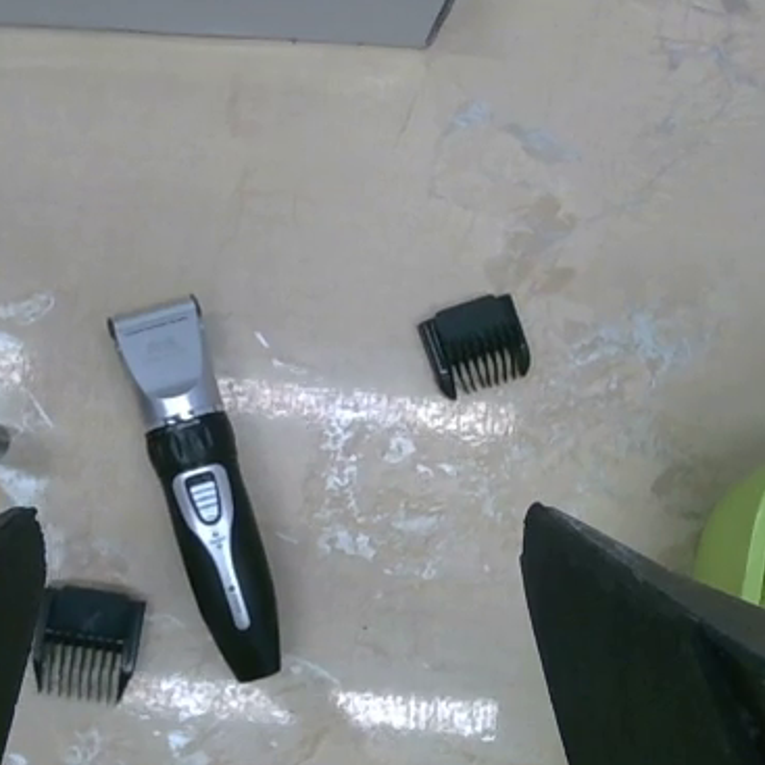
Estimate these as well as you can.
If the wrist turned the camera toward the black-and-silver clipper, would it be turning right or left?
left
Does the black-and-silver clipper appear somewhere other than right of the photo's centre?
yes
